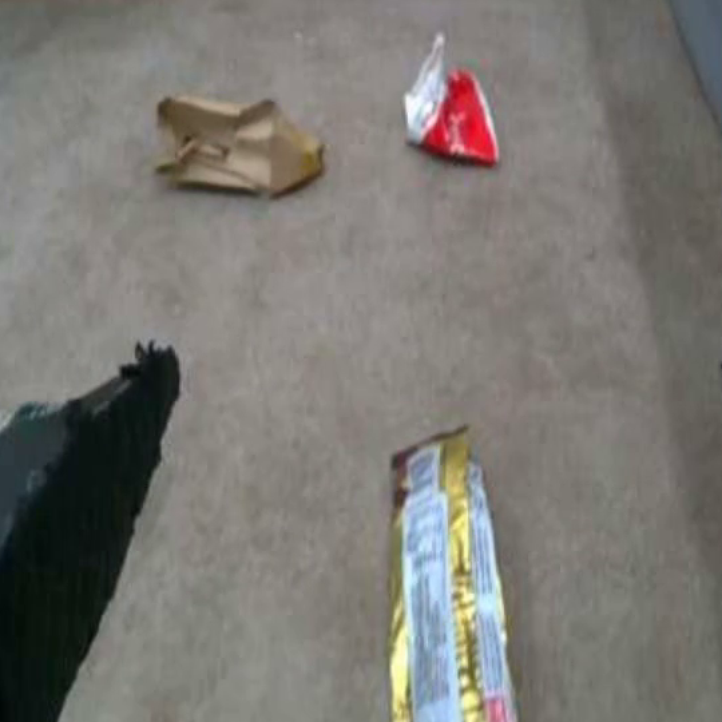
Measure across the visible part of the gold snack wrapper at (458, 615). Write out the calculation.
Physical size ≈ 7.0 cm
Endpoints: (391, 625), (504, 609)
Size in the image = √((504 − 391)² + (625 − 609)²) = 114 px
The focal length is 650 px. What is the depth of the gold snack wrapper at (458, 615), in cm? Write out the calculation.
Depth = focal length × physical size ÷ size in the image = 650 × 7.0 ÷ 114 = 39.9 cm
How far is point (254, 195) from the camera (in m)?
0.709
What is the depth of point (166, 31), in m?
0.995
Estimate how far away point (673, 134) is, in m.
0.753
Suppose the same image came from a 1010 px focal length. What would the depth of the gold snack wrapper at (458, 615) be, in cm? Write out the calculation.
Depth = focal length × physical size ÷ size in the image = 1010 × 7.0 ÷ 114 = 62.0 cm
